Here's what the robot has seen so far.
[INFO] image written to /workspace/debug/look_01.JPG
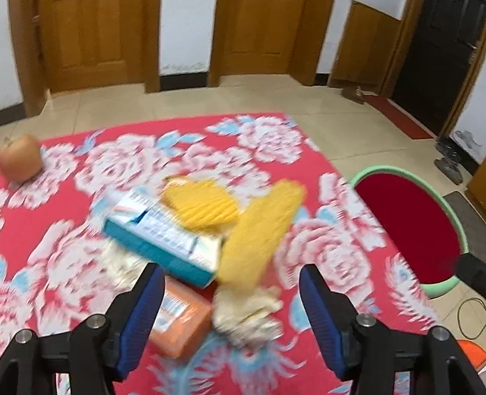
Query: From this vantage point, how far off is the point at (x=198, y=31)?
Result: The point at (x=198, y=31) sits about 1517 millimeters away.
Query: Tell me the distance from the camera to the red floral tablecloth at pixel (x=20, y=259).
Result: It's 208 millimeters away.
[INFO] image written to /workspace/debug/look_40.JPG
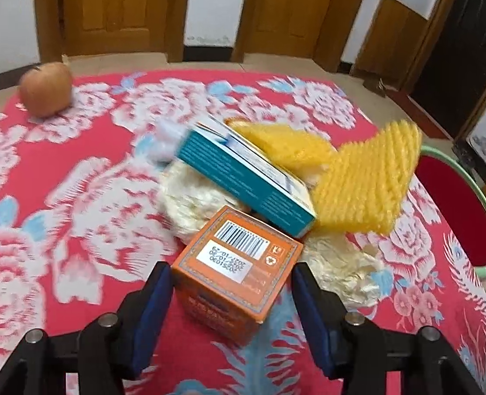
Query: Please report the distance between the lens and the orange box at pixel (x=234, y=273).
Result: Roughly 107 millimeters from the viewpoint.
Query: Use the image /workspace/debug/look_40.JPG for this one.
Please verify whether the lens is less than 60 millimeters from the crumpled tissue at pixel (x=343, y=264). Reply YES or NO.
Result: NO
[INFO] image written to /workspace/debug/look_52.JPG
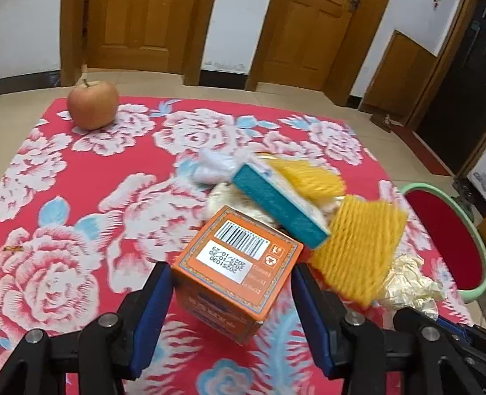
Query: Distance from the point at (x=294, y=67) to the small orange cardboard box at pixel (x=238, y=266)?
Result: It comes to 2338 millimeters.
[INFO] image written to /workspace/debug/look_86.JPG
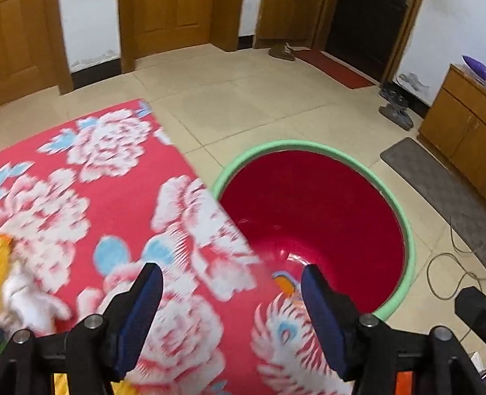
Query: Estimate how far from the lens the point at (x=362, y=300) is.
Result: It's roughly 319 millimeters from the lens.
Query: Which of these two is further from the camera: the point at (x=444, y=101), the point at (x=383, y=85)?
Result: The farther one is the point at (x=383, y=85).
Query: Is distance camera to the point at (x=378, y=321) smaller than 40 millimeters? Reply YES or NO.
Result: NO
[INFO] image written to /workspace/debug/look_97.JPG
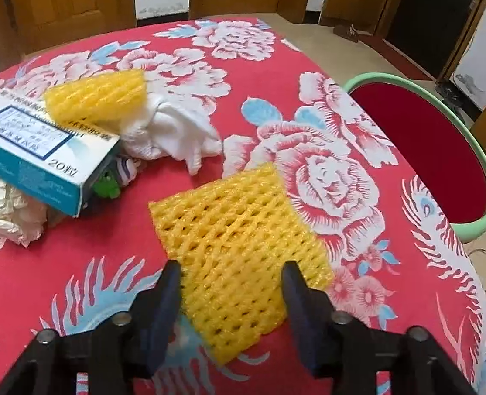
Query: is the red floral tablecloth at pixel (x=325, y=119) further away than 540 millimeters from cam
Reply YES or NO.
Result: NO
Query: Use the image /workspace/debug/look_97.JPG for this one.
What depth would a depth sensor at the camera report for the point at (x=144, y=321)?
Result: The depth is 75 millimeters.
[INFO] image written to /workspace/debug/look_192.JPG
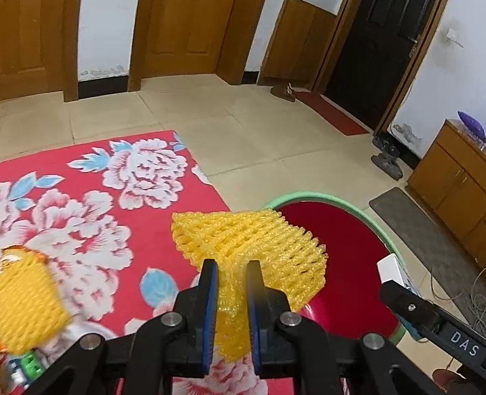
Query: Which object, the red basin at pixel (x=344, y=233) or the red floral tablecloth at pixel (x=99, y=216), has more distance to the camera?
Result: The red basin is further away.
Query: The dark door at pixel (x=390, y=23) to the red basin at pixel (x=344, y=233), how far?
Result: Looks like 2551 millimeters.
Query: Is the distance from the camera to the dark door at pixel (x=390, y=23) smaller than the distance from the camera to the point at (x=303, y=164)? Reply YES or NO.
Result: NO
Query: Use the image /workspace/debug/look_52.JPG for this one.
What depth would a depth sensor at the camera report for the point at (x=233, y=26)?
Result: It's about 1511 millimeters away.
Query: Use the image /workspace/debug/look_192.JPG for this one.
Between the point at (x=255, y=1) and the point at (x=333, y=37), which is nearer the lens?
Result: The point at (x=255, y=1), it seems.
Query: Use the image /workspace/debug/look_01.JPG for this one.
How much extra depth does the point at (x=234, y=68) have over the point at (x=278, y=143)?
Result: Roughly 1632 millimeters.
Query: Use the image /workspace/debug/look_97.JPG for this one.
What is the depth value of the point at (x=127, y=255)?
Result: About 131 millimeters.
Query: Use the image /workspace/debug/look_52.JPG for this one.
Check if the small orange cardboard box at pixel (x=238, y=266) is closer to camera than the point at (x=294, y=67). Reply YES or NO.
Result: YES
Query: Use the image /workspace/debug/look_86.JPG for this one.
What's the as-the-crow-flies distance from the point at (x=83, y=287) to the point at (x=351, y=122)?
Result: 1612 millimeters or so.
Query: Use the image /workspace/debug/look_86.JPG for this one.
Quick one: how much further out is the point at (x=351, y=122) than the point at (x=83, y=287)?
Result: It's 1304 millimeters farther away.
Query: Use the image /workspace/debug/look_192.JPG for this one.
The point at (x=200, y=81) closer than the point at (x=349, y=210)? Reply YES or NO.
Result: NO
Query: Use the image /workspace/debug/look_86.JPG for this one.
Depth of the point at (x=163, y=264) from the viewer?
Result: It's 209 millimeters away.
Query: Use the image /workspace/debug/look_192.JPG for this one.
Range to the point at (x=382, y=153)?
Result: Roughly 1903 millimeters from the viewpoint.
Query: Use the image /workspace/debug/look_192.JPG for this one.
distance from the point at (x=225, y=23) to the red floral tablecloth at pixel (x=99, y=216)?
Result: Straight line: 2240 millimeters.
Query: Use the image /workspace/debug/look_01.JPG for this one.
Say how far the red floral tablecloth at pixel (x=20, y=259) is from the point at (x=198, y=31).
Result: About 1753 millimeters apart.
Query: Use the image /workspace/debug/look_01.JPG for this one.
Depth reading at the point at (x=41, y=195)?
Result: I'd say 273 millimeters.
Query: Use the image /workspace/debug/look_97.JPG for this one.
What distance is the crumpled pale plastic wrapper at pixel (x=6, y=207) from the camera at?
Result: 92 millimeters.
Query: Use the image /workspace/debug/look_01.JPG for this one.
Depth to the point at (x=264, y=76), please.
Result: I'd estimate 2171 millimeters.
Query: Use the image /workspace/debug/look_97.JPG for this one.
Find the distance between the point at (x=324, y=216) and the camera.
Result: 161 millimeters.
